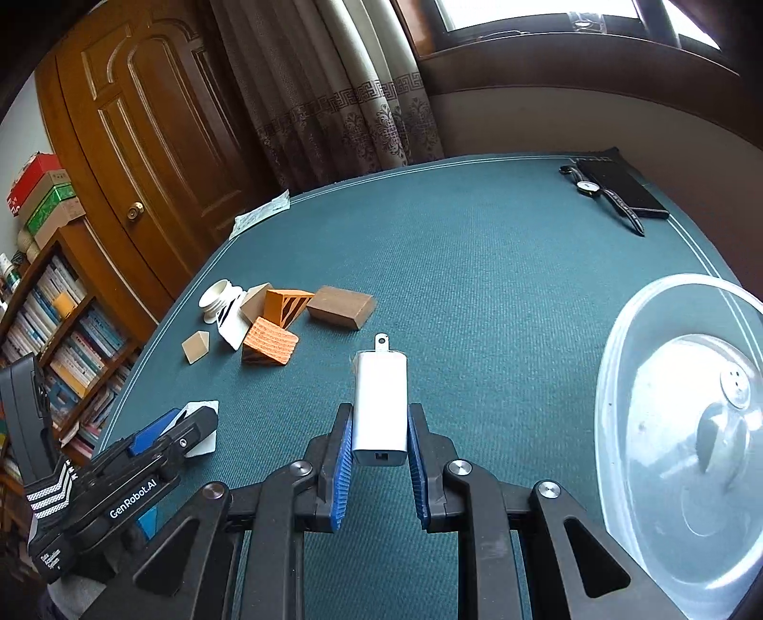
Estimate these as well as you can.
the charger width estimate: 21 mm
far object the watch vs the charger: The watch
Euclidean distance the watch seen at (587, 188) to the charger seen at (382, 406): 354 mm
